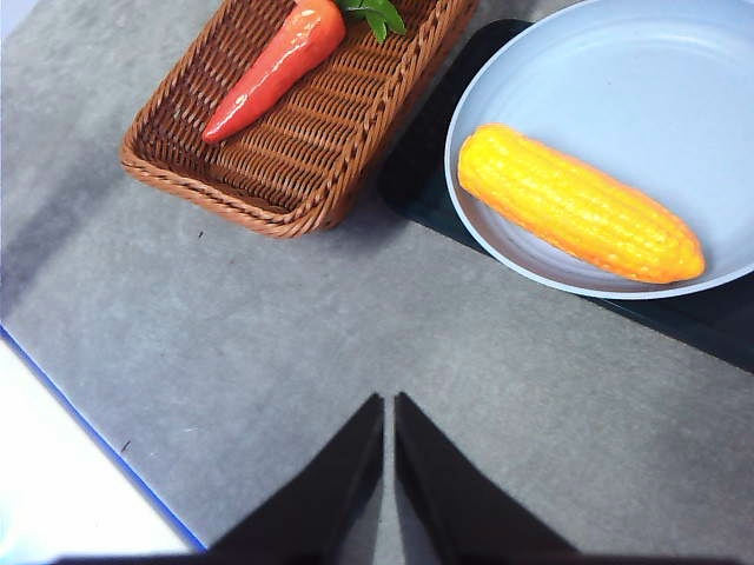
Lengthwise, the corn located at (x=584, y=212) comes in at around 5.1 inches.
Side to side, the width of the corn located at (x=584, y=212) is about 1.7 inches.
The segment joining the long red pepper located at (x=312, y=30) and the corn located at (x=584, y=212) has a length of 9.5 inches.
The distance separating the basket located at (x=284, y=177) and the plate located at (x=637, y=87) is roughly 9.1 inches.
